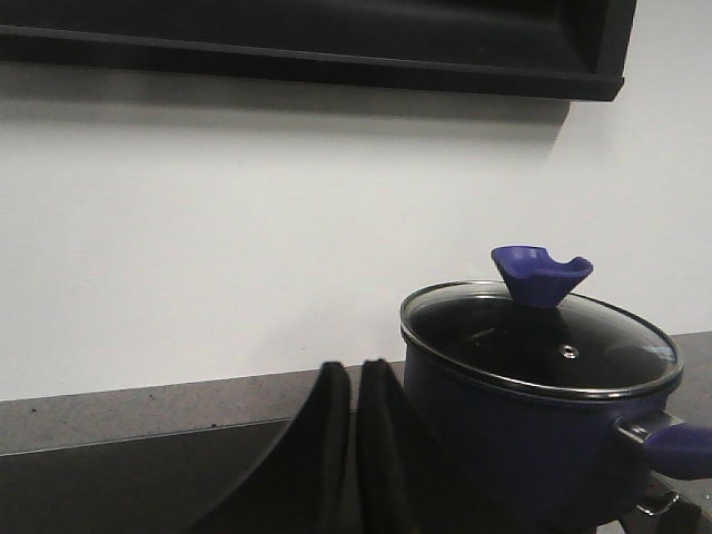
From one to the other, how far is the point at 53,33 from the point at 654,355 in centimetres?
44.9

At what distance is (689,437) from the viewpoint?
264 mm

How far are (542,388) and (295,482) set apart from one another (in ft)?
0.790

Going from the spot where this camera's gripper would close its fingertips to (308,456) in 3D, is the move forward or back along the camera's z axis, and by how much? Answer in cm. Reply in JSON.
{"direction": "back", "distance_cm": 4.0}

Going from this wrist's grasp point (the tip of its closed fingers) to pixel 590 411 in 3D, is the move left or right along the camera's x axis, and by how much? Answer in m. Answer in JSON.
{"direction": "right", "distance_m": 0.120}

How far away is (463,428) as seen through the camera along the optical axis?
1.013 ft

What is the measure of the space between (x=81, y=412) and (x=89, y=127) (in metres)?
0.263

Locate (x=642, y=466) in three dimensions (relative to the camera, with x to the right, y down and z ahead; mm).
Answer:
(153, 119, 297)

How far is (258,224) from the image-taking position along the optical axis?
0.554 m

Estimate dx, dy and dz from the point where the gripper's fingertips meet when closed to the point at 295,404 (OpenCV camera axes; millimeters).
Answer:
(-61, 126, 430)

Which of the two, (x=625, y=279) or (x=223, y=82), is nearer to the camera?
(x=223, y=82)

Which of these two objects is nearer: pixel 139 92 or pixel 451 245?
pixel 139 92

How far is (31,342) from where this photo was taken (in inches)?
20.49

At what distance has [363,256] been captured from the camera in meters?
0.595

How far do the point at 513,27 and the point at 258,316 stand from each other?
0.392 meters

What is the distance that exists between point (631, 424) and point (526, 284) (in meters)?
0.096

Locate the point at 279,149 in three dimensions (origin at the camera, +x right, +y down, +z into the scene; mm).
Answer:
(-76, -94, 541)

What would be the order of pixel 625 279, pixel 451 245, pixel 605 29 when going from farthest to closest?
pixel 625 279
pixel 451 245
pixel 605 29

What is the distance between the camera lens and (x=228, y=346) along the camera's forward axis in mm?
579

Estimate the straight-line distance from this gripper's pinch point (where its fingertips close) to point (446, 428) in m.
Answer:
0.220

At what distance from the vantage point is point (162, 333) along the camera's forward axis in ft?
1.818

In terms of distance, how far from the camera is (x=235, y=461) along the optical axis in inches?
18.06

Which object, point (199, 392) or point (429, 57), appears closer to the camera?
point (429, 57)

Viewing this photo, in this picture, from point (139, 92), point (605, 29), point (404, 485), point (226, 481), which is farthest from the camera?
point (605, 29)

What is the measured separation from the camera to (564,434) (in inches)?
11.32

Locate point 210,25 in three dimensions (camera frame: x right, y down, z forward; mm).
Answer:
(-119, -179, 450)

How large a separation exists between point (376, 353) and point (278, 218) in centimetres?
19.6
